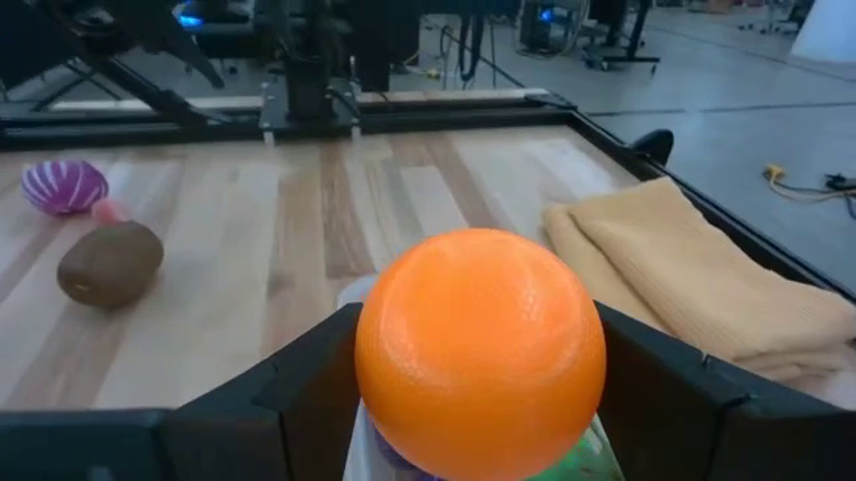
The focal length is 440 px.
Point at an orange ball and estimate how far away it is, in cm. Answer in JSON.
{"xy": [479, 354], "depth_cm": 7.0}
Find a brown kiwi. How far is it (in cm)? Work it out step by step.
Pixel: (111, 262)
Endpoints: (82, 236), (141, 295)
Span in pixels = √((141 - 82)² + (295 - 236)²) = 83 px
Actual span ≈ 5.4 cm
Distance = focal length · actual span / span in pixels = 440 · 5.4 / 83 = 28.6 cm
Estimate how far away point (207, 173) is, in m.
0.471
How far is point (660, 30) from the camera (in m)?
5.254
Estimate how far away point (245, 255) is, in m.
0.356
